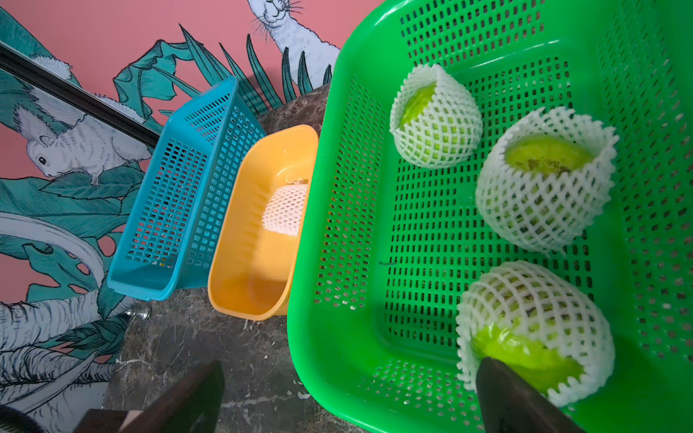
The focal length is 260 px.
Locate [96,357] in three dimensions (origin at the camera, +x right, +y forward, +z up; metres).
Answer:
(-0.575, 0.590, -0.303)

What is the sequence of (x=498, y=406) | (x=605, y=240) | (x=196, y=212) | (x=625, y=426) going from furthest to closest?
(x=196, y=212) > (x=605, y=240) > (x=625, y=426) > (x=498, y=406)

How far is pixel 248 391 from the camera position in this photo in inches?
13.65

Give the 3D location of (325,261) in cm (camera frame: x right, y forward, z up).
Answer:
(-2.0, 24.8, -4.0)

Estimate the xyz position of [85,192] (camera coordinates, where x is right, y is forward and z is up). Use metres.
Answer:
(-0.607, 0.609, 0.052)

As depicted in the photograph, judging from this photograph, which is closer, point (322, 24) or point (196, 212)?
point (196, 212)

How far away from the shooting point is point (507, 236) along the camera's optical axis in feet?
0.686

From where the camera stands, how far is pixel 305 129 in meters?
0.360

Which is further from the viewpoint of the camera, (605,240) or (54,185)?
(54,185)

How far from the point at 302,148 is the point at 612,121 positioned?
1.111 feet

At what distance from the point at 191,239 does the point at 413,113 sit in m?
0.320

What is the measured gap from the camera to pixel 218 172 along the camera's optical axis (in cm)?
40.8

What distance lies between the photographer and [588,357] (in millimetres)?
129

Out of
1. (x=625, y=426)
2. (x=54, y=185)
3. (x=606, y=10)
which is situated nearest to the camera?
(x=625, y=426)

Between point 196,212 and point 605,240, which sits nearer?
point 605,240

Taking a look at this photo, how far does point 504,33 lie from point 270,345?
1.445 feet

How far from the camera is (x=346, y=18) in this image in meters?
0.413

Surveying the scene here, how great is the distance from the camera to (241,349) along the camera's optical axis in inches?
14.91

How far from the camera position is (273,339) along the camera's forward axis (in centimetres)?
35.3

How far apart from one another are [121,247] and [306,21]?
1.613 ft

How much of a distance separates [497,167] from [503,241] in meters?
0.087

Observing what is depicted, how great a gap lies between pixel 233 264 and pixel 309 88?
13.76 inches

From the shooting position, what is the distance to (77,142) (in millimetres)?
611
